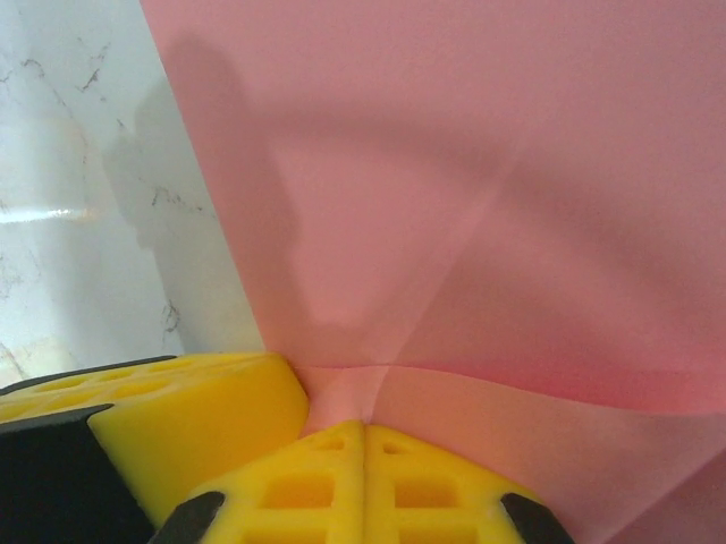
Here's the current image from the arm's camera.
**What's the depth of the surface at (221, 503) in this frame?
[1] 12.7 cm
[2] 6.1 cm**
[2]

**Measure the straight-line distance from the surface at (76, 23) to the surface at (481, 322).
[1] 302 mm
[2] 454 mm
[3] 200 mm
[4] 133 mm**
[4]

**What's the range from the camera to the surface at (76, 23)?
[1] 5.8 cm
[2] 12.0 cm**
[2]

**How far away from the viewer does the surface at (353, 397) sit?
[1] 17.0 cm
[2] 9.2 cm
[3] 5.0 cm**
[2]

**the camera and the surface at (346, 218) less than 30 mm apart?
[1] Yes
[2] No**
[2]

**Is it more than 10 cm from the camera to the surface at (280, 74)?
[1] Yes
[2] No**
[2]

